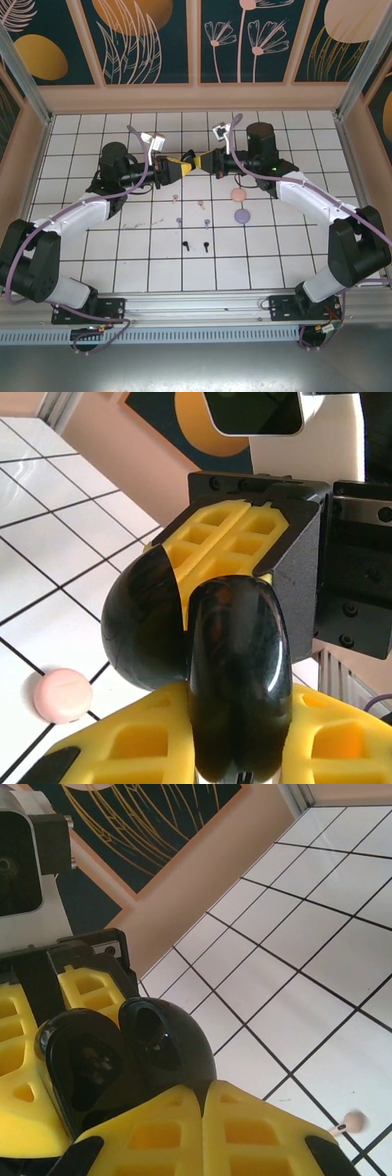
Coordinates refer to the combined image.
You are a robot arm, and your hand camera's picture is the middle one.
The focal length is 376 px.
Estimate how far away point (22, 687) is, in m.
0.32
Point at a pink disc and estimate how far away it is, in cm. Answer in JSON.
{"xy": [62, 695], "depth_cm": 32.2}
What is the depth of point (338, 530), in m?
0.15
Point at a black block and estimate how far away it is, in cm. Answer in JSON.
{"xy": [239, 681], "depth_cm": 6.4}
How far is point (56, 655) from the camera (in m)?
0.37
